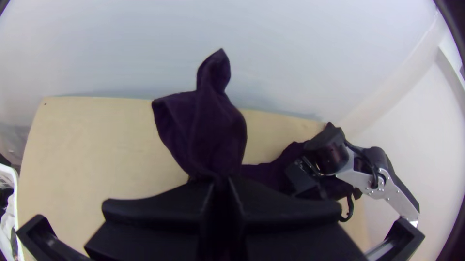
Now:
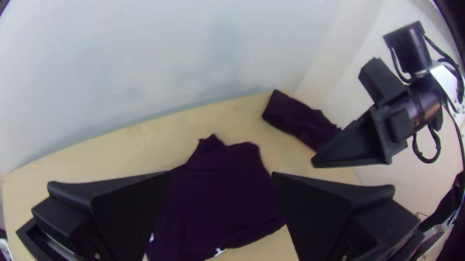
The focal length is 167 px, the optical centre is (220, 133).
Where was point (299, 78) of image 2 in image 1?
[340, 117]
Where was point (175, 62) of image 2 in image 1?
[287, 75]
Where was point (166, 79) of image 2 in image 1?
[274, 84]
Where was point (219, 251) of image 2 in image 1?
hidden
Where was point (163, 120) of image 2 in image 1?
[258, 114]
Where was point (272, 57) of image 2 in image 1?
[335, 96]
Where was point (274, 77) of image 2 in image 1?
[327, 111]
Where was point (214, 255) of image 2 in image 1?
hidden
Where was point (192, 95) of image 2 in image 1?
[278, 102]
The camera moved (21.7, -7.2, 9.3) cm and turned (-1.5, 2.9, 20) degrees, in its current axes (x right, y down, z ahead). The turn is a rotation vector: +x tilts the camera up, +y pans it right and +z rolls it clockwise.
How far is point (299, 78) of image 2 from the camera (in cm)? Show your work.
In image 1: (340, 117)
Lens distortion: too large to triangulate
Estimated depth ≈ 82.6 cm
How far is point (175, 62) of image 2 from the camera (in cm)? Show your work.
In image 1: (287, 75)
Lens distortion: too large to triangulate
Estimated depth ≈ 37.6 cm
